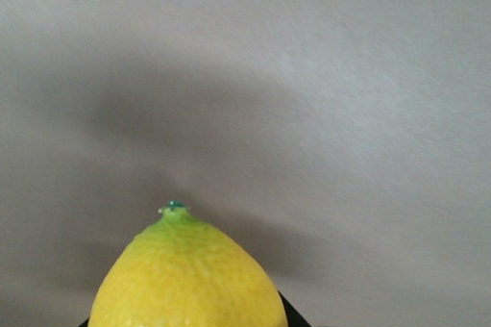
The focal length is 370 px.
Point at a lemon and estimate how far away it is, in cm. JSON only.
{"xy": [187, 319], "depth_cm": 10.1}
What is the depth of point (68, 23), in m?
0.19
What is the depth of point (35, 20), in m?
0.19
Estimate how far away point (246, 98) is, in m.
0.19
